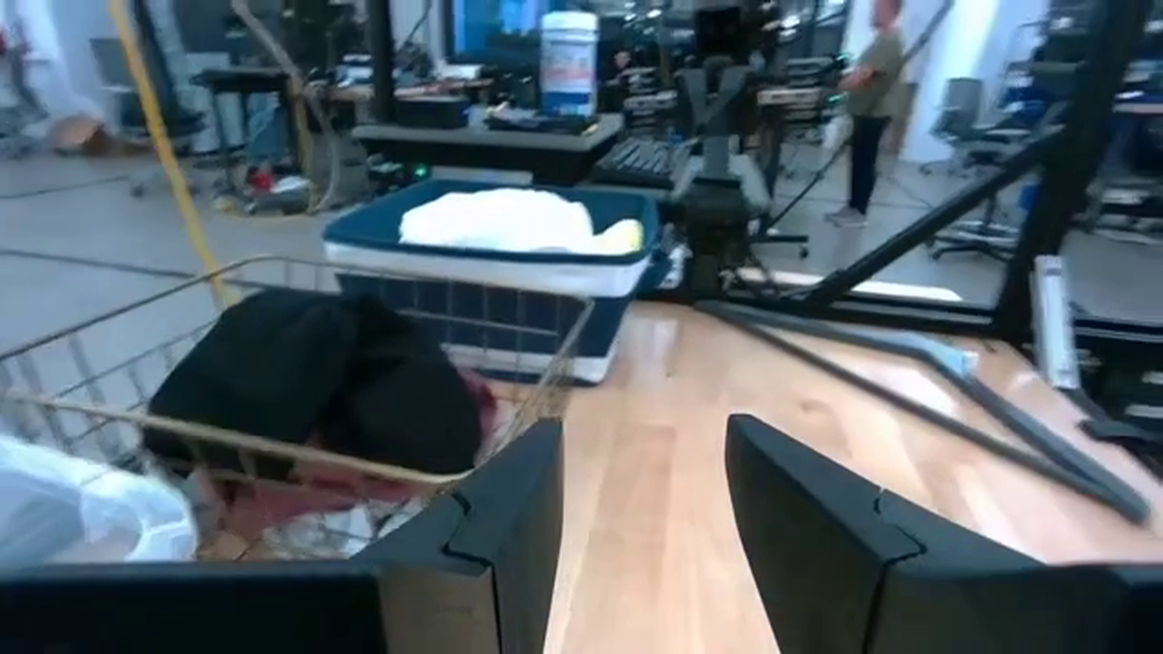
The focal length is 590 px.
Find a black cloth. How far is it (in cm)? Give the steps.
Pixel: (313, 366)
Opposite edges: (201, 343), (473, 399)
Span in the image = sqrt((473 - 201)^2 + (399 - 343)^2) = 278 px
Actual span ≈ 15.1 cm
Depth = focal length * actual span / span in the image = 590 * 15.1 / 278 = 32.0 cm
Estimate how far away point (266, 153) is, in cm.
483.3
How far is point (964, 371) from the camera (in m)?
0.590
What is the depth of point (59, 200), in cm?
434.3
